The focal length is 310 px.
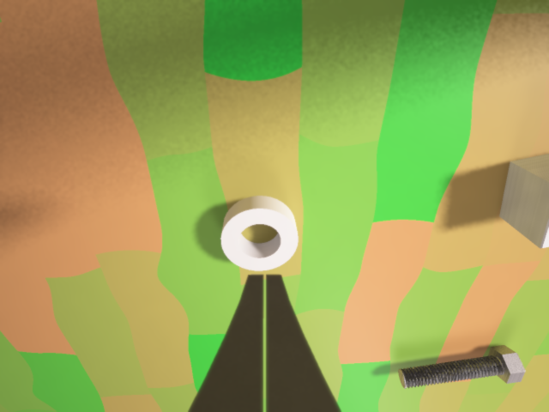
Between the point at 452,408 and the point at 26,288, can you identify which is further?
the point at 452,408

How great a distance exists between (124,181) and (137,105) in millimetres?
57

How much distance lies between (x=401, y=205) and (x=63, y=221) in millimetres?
263

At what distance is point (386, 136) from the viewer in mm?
216

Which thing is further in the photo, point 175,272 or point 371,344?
point 371,344

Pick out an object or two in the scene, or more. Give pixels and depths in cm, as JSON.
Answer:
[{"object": "bolt", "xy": [467, 369], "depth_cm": 33.1}]

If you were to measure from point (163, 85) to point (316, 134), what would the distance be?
103 millimetres

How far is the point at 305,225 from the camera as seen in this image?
25.0 cm

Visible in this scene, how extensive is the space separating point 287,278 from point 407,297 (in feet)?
0.40

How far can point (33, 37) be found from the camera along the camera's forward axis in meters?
0.18

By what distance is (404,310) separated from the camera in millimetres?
308

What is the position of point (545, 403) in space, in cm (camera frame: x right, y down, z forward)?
(36.4, 26.6, 41.7)

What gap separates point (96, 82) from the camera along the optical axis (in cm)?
18.9

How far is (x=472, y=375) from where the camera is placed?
0.33 m

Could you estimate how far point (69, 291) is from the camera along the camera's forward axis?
0.27 m

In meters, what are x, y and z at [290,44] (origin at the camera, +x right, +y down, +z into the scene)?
(0.009, -0.096, 0.184)

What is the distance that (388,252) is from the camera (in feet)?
0.88

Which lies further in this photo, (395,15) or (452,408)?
(452,408)
